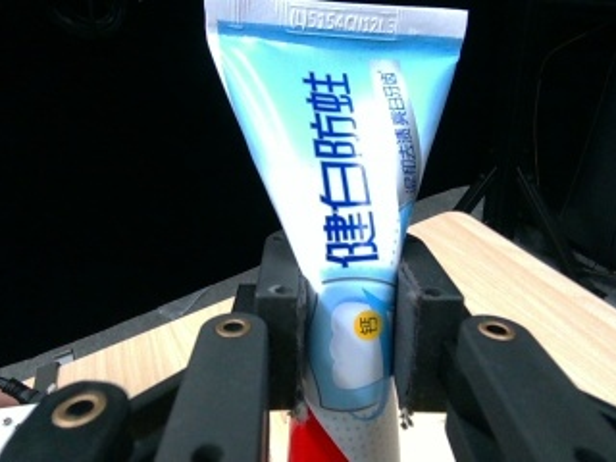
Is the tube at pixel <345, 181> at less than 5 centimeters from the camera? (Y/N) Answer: N
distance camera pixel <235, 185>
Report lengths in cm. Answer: The depth is 106.3 centimeters.
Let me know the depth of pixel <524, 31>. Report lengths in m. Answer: I'd estimate 1.047 meters.
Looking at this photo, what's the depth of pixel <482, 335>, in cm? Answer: That's 6.9 centimeters.
